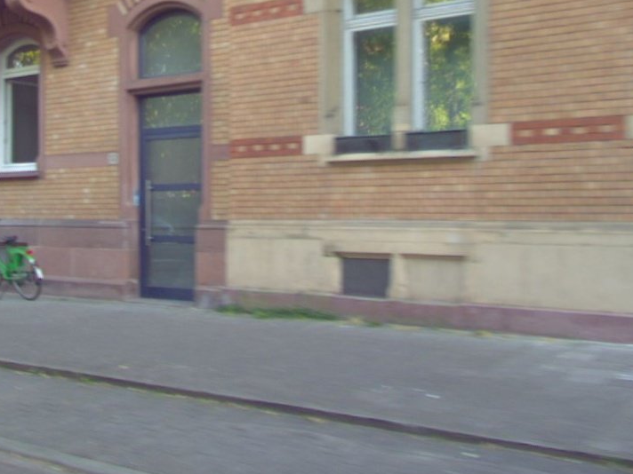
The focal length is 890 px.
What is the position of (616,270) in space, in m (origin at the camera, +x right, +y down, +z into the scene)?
(2.72, 0.29, 9.16)

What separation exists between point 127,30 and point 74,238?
9.82 ft

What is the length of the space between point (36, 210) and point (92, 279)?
1587 mm

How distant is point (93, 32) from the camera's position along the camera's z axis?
1233 cm

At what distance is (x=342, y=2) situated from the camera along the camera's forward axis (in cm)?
1066

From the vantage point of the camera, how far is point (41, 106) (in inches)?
505

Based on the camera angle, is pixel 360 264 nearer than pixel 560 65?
No

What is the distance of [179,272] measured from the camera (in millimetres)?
12810

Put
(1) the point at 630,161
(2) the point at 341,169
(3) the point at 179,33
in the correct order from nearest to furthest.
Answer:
1. (1) the point at 630,161
2. (2) the point at 341,169
3. (3) the point at 179,33

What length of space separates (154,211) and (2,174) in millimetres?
2837

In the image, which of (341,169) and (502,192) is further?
(341,169)

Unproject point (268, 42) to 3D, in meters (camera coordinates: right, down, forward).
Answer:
(-0.59, -2.33, 10.94)

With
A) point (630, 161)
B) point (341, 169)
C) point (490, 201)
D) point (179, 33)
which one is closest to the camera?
point (630, 161)

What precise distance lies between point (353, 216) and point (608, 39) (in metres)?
3.11

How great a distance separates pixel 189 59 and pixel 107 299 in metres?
3.66

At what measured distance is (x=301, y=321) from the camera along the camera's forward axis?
412 inches

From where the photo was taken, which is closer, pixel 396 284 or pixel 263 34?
pixel 396 284

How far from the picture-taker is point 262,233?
10967 millimetres

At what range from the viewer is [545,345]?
9.00 metres

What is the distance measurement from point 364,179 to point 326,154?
21.7 inches

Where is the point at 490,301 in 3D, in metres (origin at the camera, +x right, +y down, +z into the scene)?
(1.71, 0.63, 9.69)

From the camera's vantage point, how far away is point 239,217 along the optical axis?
36.8ft

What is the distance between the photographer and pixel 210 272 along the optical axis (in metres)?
11.4
